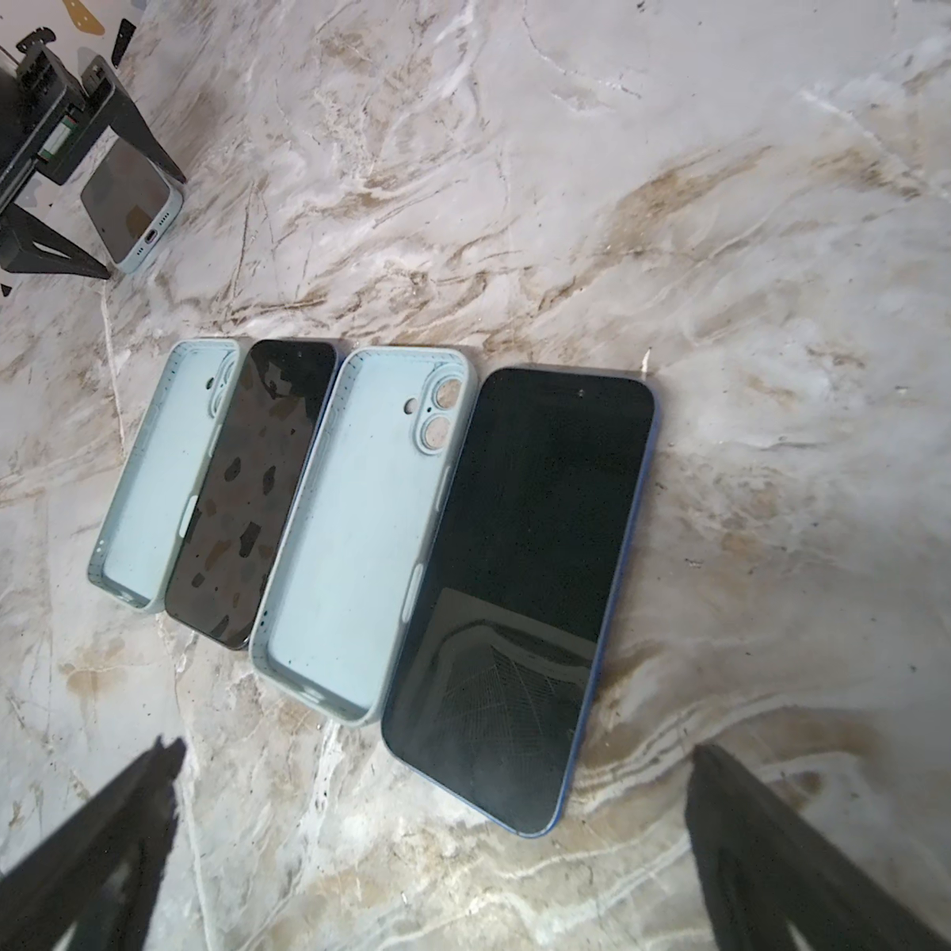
**Looking at a transparency of this image from the side where it reads correctly, is the black phone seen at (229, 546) to the left or right?**
left

**With the camera held level facing south, which way from centre lies the black phone, west or east?**
east

